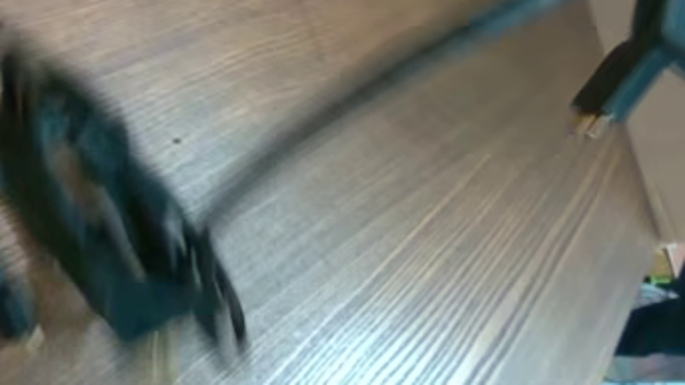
By my estimate, pixel (x=357, y=99) is 42.9 cm from the camera.
The camera is separated from pixel (x=243, y=169) by 34.8 cm.
Of pixel (x=105, y=197) and pixel (x=229, y=179), the one farther from the camera is pixel (x=229, y=179).
From the lens, pixel (x=243, y=257) is about 33.7 cm away.
The camera's distance to pixel (x=197, y=325) comes out to 30.9 cm.
In camera coordinates, pixel (x=411, y=347) has a depth of 42.5 cm.
